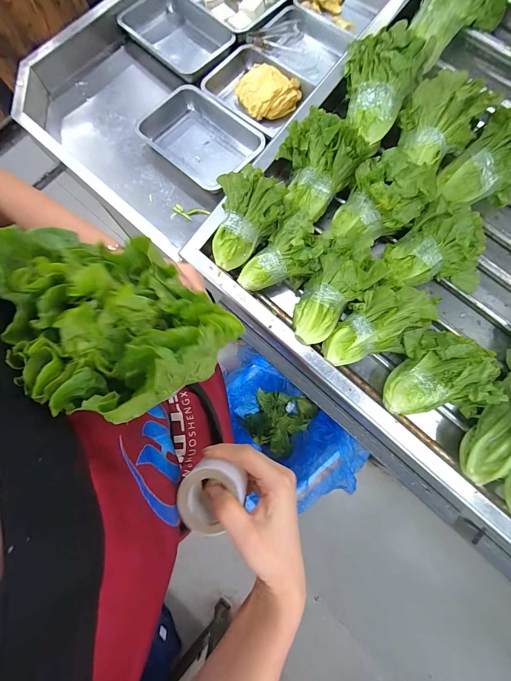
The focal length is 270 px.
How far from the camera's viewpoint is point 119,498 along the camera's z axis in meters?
0.166

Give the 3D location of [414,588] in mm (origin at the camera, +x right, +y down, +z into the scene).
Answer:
(690, 1070, 1175)

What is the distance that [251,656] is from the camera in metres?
0.206

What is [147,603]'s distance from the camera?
0.180 metres

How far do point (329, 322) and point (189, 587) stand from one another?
4.123 ft

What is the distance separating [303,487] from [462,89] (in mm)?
1040

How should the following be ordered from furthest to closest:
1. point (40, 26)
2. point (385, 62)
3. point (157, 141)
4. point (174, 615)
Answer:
point (40, 26), point (174, 615), point (157, 141), point (385, 62)

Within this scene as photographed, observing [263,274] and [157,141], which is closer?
[263,274]

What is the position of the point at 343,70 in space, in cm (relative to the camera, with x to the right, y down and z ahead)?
(17.7, -54.2, 54.6)

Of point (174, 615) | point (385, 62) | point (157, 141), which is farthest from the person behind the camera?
point (174, 615)

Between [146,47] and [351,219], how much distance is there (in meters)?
0.863

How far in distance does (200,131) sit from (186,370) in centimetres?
86.0

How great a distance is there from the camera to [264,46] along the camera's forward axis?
778 millimetres

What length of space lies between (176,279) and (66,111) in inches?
41.14

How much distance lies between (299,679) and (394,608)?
468mm

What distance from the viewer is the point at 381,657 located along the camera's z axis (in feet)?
3.648

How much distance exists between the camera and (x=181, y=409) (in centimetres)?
34.4

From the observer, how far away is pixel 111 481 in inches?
6.56

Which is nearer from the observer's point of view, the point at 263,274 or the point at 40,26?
the point at 263,274

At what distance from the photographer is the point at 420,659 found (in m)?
1.113

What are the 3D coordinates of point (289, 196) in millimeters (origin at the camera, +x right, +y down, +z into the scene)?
(68, -283, 535)

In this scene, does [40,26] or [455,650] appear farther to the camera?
[40,26]

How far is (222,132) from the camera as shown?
0.773m
